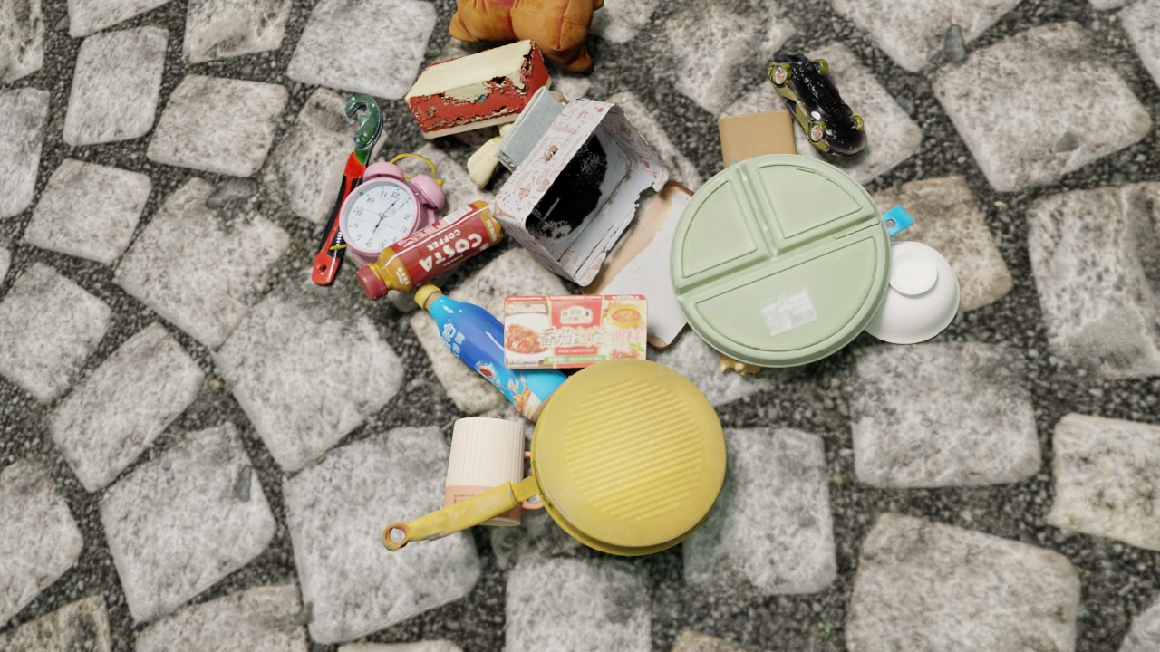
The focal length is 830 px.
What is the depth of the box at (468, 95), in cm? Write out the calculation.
Endpoints: (409, 110), (548, 73)
Actual span ≈ 17.7 cm
Span in pixels = √((548 − 409)² + (110 − 73)²) = 144 px
Distance from the camera = focal length × actual span ÷ span in pixels = 830 × 17.7 ÷ 144 = 102.0 cm
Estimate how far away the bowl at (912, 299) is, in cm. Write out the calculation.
Endpoints: (929, 246), (898, 344)
Actual span ≈ 10.9 cm
Span in pixels = √((929 − 898)² + (344 − 246)²) = 103 px
Distance from the camera = focal length × actual span ÷ span in pixels = 830 × 10.9 ÷ 103 = 87.8 cm
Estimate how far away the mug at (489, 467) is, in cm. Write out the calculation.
Endpoints: (487, 417), (487, 525)
Actual span ≈ 11.8 cm
Span in pixels = 525 − 417 = 108 px
Distance from the camera = focal length × actual span ÷ span in pixels = 830 × 11.8 ÷ 108 = 90.7 cm
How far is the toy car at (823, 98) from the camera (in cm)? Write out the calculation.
Endpoints: (786, 53), (850, 156)
Actual span ≈ 14.1 cm
Span in pixels = √((850 − 786)² + (156 − 53)²) = 121 px
Distance from the camera = focal length × actual span ÷ span in pixels = 830 × 14.1 ÷ 121 = 96.7 cm
